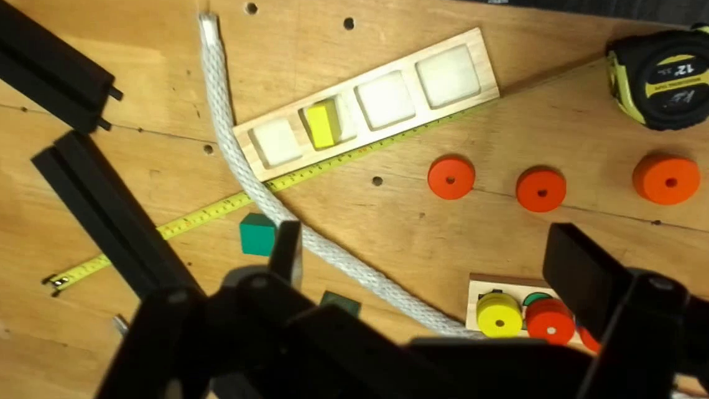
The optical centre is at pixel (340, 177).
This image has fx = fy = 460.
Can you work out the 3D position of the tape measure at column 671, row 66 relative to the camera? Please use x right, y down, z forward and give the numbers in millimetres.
(204, -68, 281)
